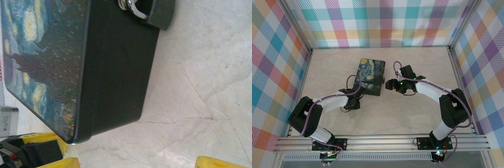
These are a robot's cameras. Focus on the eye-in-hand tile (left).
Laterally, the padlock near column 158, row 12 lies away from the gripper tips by two centimetres right.
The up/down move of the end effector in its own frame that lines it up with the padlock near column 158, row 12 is eight centimetres up.
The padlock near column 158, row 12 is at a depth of thirteen centimetres.
